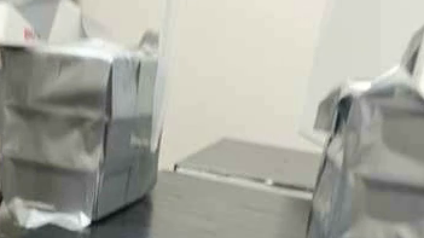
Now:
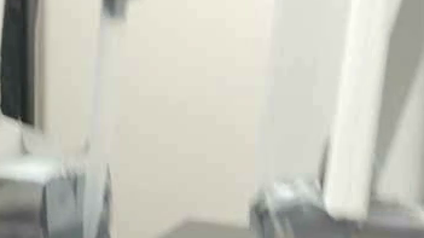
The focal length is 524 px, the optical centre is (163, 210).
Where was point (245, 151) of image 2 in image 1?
[285, 78]
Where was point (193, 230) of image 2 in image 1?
[232, 148]
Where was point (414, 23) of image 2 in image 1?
out of view
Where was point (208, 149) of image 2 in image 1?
[246, 73]
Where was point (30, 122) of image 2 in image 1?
hidden
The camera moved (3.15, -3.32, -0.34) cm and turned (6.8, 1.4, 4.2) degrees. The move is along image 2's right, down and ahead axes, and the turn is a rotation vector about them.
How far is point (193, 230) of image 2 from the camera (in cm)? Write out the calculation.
In image 1: (232, 148)
Lens distortion: small
Corrected for the turn = (232, 148) rotated by (-6.8, -1.4, -4.2) degrees = (216, 206)
Disparity in y = 206 - 230 = -24 px
Pixels from centre = 206 - 210 = -4 px
Depth = (focal length · move down - pixels from centre · move ahead) / disparity = (524 · (-3.32) - (-4) · (-0.34)) / (-24) = (-1739.68 - 1.36) / (-24) = -1741.04 / (-24) = 72.5 cm
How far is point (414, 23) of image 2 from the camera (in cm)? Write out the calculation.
In image 1: out of view, so can't triangulate
Depth ≈ 33.3 cm
